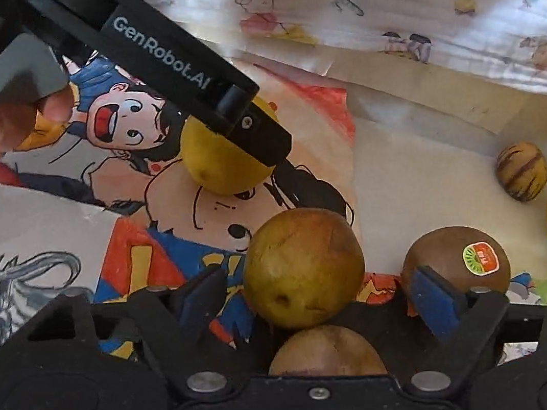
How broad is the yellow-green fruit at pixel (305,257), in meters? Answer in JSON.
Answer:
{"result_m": 0.050}
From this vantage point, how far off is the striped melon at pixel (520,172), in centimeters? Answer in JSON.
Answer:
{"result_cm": 29.9}
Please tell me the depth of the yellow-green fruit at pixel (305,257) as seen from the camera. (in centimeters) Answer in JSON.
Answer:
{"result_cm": 14.6}
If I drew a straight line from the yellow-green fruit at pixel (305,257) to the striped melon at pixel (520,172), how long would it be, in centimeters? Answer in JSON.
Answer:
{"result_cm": 23.9}
